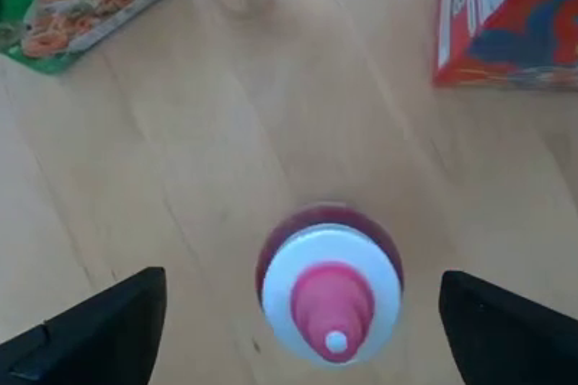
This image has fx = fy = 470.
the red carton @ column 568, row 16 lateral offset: Right by 6cm.
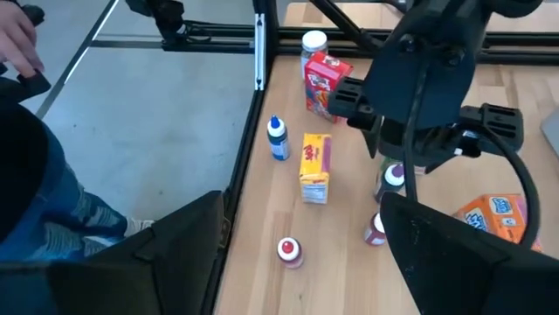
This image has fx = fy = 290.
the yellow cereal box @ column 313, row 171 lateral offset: Right by 4cm.
